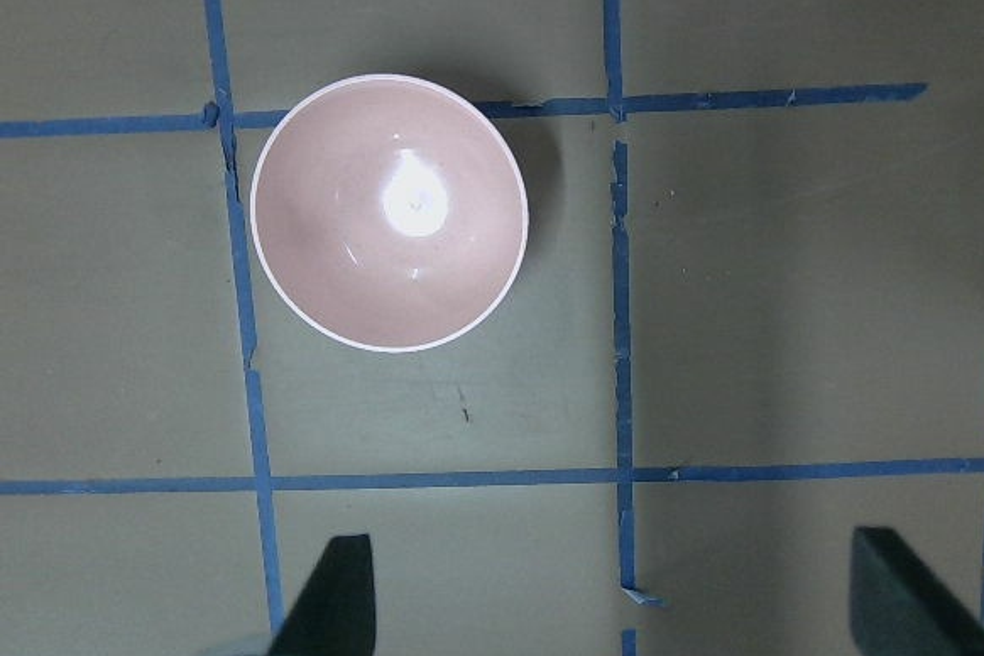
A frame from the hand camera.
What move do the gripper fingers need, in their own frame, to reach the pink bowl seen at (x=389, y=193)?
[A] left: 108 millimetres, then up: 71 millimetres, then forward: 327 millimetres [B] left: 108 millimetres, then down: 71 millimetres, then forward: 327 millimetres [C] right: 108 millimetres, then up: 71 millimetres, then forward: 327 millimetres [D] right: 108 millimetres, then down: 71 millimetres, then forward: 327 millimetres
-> A
